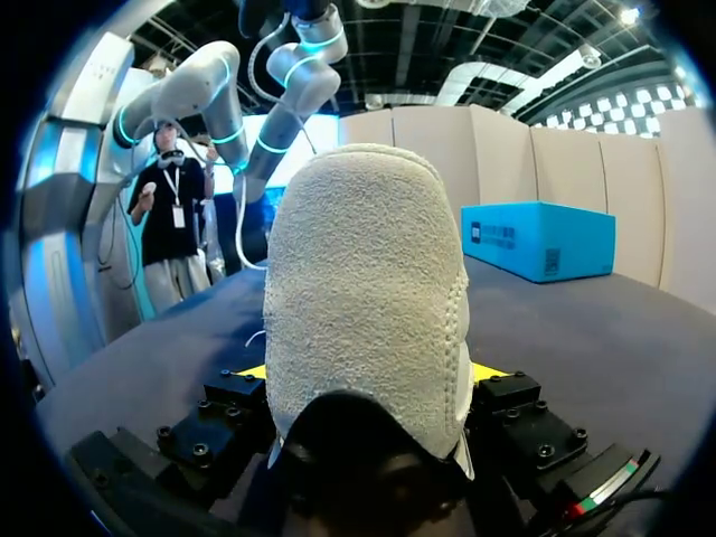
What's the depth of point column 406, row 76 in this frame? It's roughly 4090 mm from the lens.
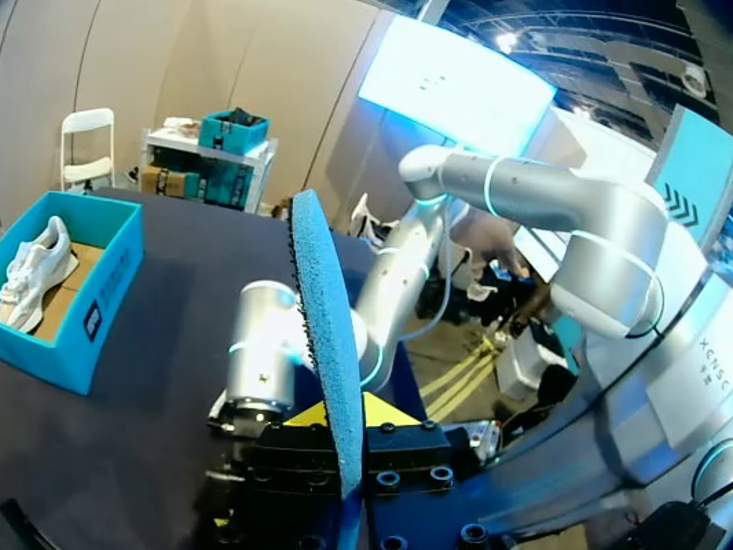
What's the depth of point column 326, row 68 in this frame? It's roughly 1627 mm from the lens.
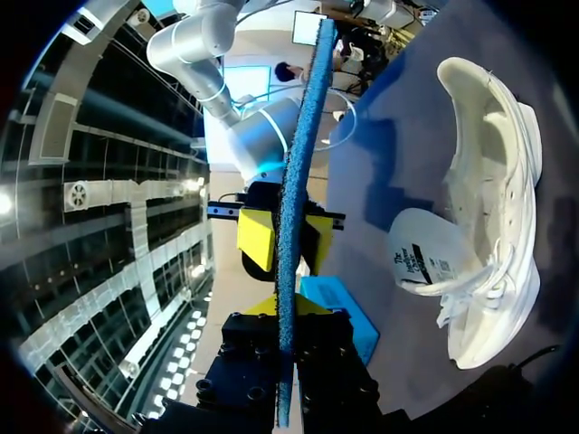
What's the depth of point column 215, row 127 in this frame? It's roughly 1651 mm from the lens.
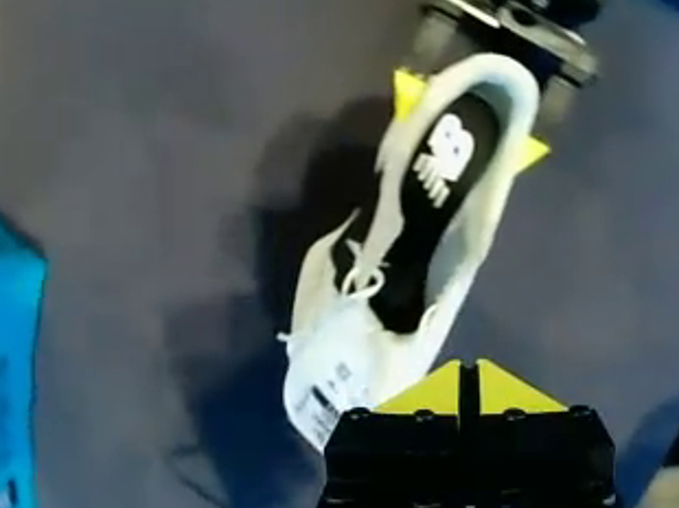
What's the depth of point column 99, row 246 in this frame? It's roughly 363 mm from the lens.
